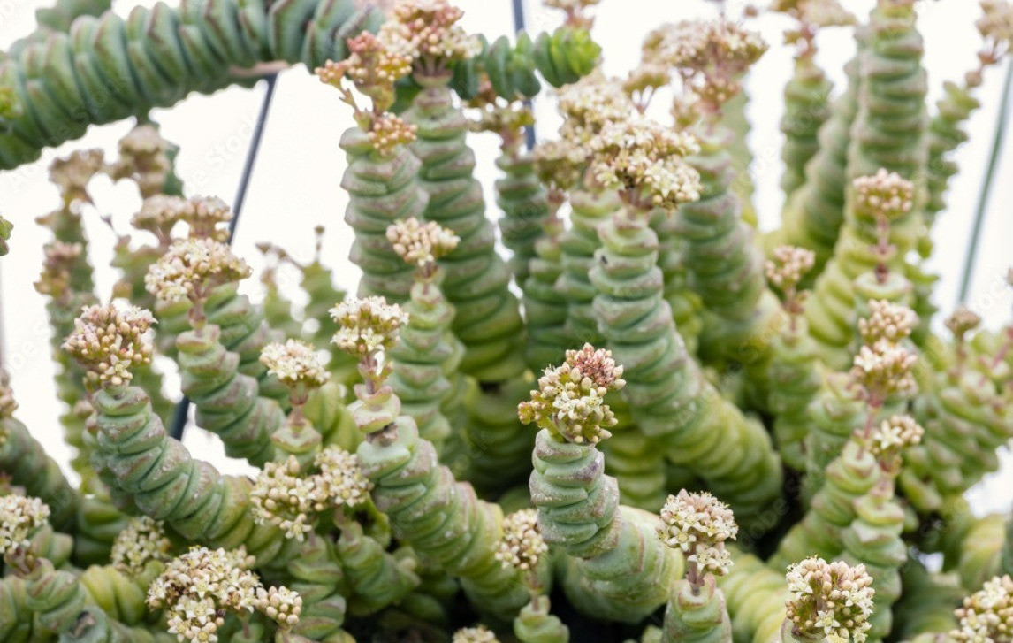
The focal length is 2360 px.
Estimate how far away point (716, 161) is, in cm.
47.0
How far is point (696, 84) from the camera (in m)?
0.477
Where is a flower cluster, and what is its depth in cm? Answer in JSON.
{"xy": [646, 161], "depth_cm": 43.0}
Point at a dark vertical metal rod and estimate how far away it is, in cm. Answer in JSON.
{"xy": [234, 223], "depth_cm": 49.6}
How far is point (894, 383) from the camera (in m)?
0.441
